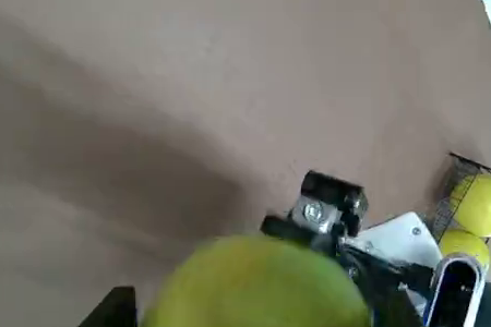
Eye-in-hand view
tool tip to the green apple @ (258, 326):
37 millimeters
